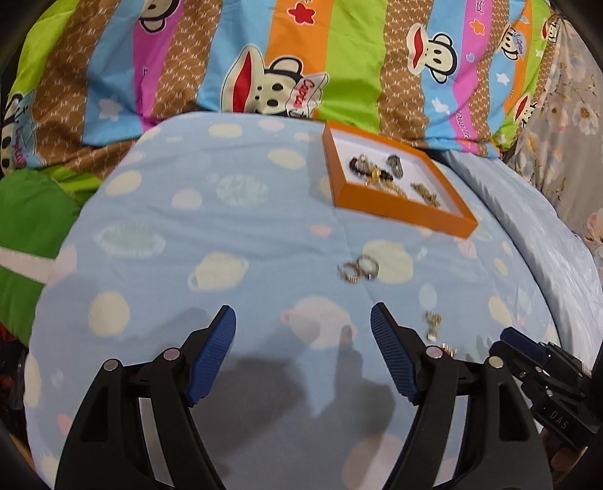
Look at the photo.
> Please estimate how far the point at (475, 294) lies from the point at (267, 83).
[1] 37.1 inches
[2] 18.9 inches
[2] 18.9 inches
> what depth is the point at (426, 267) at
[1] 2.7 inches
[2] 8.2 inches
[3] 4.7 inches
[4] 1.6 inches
[2] 8.2 inches
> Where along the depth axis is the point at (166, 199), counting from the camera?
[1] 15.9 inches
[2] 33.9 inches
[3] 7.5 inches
[3] 7.5 inches
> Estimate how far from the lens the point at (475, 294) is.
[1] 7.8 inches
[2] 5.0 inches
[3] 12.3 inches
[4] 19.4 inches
[1] 7.8 inches
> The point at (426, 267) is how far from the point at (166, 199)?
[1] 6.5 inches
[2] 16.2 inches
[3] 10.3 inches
[3] 10.3 inches
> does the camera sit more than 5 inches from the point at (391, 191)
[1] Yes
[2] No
[1] Yes
